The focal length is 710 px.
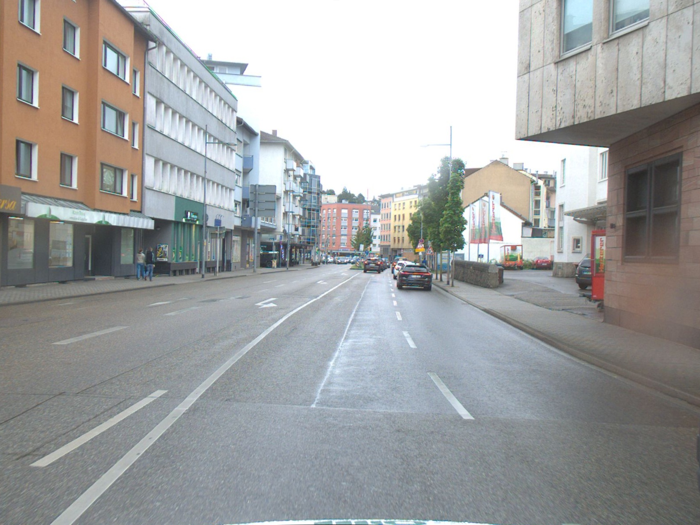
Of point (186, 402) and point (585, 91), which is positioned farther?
point (585, 91)

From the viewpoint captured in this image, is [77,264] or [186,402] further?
[77,264]

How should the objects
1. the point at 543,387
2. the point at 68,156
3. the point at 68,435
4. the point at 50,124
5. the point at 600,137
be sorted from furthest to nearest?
the point at 68,156 → the point at 50,124 → the point at 600,137 → the point at 543,387 → the point at 68,435

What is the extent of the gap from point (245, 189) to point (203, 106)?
661 inches

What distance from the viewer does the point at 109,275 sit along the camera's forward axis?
36227mm

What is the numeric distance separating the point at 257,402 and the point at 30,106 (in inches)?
921

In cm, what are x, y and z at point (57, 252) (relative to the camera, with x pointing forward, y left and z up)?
(3418, 1429, 46)

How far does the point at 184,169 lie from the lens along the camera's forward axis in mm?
47570

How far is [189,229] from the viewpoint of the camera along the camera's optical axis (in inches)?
1987

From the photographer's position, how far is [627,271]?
17.7m

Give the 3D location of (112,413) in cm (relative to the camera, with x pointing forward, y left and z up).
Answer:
(688, 233, -141)

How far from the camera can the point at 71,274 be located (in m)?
31.3

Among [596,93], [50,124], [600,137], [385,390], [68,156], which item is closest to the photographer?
[385,390]

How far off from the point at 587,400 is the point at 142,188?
34.8 metres

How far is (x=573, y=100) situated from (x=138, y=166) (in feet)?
92.9

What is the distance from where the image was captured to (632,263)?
17.4 m

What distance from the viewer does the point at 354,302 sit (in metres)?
25.9

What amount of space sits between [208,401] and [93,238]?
30909 mm

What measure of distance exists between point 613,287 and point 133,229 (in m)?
25.9

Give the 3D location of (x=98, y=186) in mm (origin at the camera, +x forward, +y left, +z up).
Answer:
(32387, 11626, 3365)

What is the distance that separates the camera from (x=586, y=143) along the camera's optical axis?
19.0 m

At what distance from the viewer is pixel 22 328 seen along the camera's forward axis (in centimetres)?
1460

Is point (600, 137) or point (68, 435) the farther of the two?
point (600, 137)
